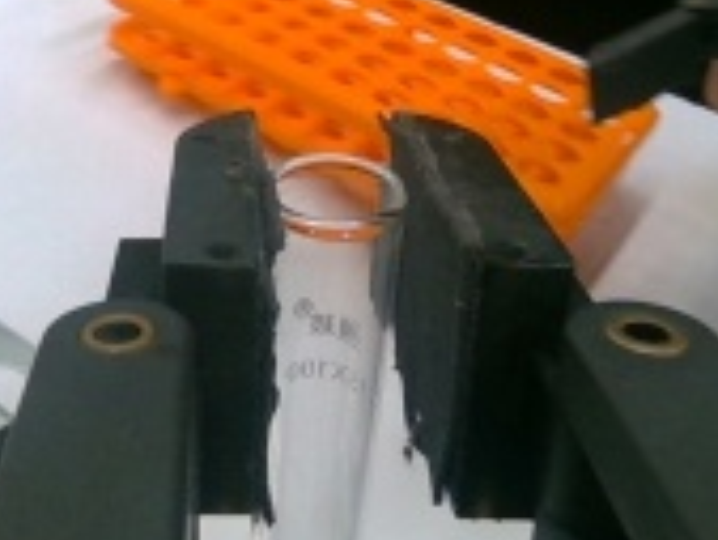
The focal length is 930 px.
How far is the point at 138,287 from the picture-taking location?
87mm

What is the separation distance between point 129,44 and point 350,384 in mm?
376

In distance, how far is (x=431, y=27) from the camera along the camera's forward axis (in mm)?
448

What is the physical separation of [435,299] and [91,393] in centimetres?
3.6

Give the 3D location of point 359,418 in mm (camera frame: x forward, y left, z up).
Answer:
(101, 0, -16)

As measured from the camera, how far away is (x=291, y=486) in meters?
0.10

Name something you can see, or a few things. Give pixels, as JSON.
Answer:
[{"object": "clear glass test tube", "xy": [325, 367]}]

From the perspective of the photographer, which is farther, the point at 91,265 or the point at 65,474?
the point at 91,265

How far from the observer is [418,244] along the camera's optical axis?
0.313 feet

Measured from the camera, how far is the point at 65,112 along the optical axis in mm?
413

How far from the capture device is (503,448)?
0.289 ft

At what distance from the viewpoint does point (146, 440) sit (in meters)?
0.06

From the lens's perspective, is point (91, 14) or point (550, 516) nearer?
point (550, 516)

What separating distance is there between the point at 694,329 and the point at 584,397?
0.042ft

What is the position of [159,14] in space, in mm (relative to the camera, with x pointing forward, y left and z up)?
(411, 93, 118)

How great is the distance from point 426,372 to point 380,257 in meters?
0.01

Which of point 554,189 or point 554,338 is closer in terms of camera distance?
point 554,338

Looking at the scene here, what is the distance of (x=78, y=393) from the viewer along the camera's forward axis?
6.6cm
